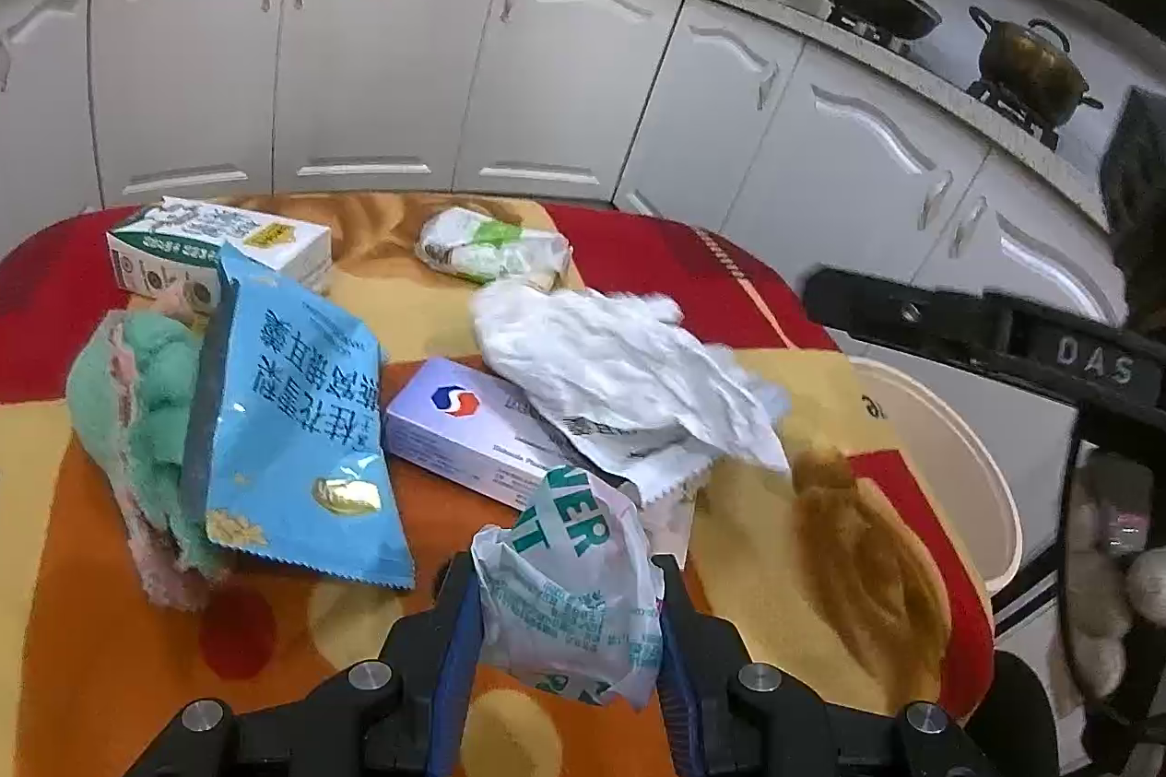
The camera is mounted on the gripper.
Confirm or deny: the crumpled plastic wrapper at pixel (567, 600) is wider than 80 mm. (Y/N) N
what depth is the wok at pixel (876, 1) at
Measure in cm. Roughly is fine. 82
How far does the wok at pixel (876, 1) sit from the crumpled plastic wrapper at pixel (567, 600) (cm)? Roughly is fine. 140
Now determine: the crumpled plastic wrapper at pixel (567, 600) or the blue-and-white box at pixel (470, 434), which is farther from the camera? blue-and-white box
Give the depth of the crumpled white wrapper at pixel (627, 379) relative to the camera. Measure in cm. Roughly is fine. 20
